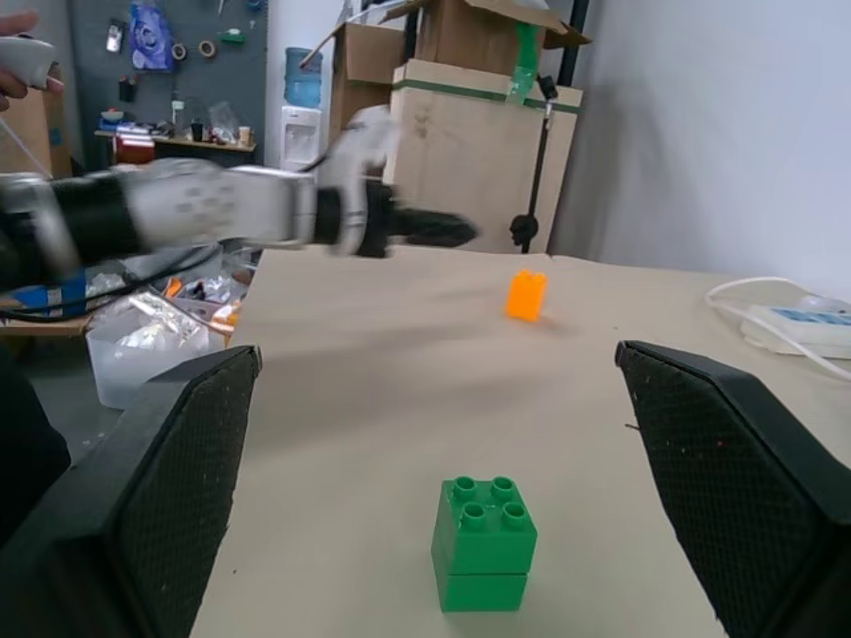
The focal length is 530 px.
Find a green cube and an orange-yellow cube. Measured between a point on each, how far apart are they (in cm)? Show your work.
Green cube: at (484, 544), depth ≈ 20.2 cm
Orange-yellow cube: at (525, 294), depth ≈ 53.7 cm
Difference across the image ≈ 14.0 cm
Depth difference = 53.7 - 20.2 = 33.5 cm
Distance = √(difference across the image² + depth difference²) = √(14.0² + 33.5²) = 36.3 cm
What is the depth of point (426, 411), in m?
0.350
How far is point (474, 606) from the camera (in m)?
0.212
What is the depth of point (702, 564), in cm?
7.5
